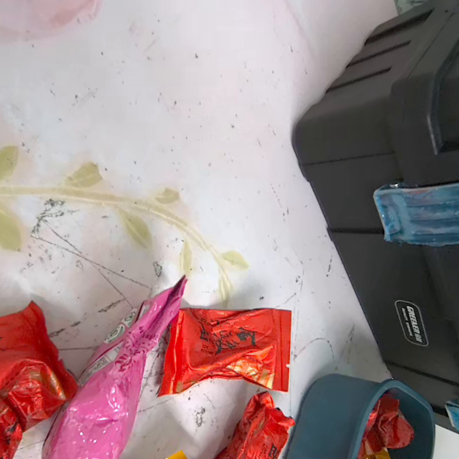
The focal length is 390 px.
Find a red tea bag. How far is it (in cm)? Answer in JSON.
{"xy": [230, 345], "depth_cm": 27.4}
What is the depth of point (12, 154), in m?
0.197
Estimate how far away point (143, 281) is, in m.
0.251
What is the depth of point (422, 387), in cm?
43.4
